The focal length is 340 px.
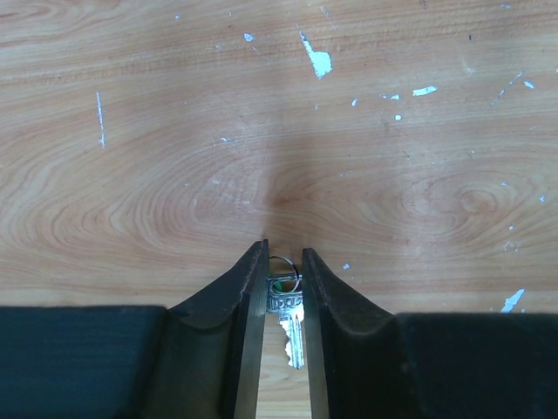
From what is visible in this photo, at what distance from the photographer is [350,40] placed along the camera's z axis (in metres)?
0.127

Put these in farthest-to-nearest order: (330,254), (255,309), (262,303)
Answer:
(330,254) > (262,303) > (255,309)

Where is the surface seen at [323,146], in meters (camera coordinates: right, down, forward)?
(0.016, -0.027, 0.139)

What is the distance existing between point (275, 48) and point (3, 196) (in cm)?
14.2

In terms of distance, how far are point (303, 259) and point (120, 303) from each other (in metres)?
0.099

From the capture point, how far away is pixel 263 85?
0.441 feet

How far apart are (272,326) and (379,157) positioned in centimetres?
9.3

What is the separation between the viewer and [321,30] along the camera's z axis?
0.127m

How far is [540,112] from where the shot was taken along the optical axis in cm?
12.9

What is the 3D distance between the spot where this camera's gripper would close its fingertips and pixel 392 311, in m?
0.058

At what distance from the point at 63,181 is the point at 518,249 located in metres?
0.203

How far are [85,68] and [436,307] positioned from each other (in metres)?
0.183

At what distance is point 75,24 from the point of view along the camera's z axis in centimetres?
13.4

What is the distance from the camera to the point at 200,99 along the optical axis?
0.138 meters

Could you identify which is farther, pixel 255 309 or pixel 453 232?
pixel 453 232

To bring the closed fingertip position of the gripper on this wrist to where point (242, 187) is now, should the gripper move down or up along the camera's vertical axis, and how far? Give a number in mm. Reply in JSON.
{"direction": "up", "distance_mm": 29}

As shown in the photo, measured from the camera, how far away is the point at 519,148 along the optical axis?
0.133 metres

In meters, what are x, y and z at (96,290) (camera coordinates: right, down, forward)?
(-0.093, 0.038, 0.167)

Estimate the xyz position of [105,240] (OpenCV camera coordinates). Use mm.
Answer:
(-84, 13, 159)

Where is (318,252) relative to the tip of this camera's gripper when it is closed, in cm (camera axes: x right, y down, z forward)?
(1.6, -0.1, 0.3)

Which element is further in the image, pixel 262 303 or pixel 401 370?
pixel 262 303

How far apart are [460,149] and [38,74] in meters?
0.176

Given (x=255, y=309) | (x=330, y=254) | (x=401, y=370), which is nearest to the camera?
(x=401, y=370)

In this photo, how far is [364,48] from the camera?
0.419 ft

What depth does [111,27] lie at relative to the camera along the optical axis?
13.3 cm

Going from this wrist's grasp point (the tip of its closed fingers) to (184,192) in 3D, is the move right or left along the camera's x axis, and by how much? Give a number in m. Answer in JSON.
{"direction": "left", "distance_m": 0.043}

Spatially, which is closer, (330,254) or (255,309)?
(255,309)
